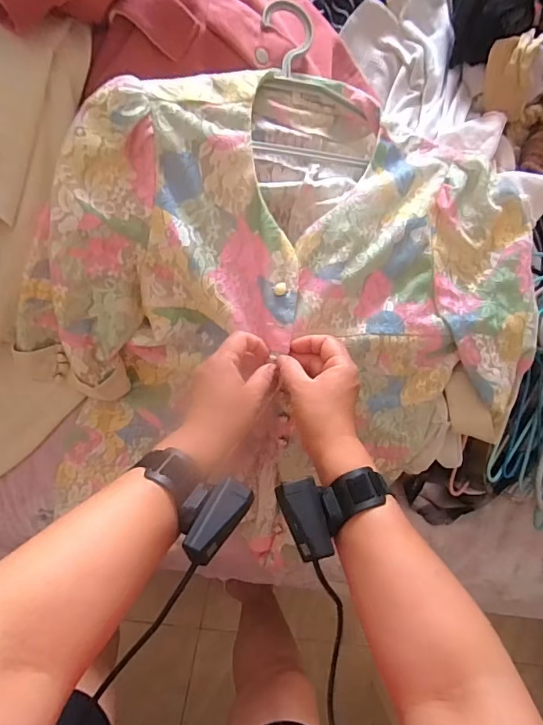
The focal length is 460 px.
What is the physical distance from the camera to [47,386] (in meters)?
0.596

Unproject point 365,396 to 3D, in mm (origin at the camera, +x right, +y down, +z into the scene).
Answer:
(109, 40, 528)

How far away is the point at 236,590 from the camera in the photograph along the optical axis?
1091 millimetres

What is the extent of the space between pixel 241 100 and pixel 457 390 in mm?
392

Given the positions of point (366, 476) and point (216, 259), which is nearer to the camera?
point (366, 476)

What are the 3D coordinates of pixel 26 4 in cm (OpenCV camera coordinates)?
(-20.4, -29.8, 42.4)

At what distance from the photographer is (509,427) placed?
621 mm

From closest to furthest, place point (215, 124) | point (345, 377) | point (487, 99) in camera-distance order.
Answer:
point (345, 377), point (215, 124), point (487, 99)

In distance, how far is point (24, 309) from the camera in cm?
51.2

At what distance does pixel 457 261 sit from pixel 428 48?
0.326 meters

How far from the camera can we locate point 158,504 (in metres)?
0.352

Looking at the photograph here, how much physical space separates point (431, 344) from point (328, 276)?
139mm

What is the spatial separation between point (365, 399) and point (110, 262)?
0.311 m

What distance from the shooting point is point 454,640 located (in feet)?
1.022

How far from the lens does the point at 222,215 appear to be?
510 millimetres

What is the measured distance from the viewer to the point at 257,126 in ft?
1.712

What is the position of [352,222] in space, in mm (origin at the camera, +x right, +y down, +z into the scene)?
(86, -146, 497)

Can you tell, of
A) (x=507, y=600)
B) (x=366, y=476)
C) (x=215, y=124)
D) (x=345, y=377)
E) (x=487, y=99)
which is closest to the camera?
(x=366, y=476)

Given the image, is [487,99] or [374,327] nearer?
[374,327]

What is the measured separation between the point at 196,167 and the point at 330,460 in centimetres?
32.4

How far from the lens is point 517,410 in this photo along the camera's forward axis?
0.614m

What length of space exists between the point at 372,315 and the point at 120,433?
35.0 cm
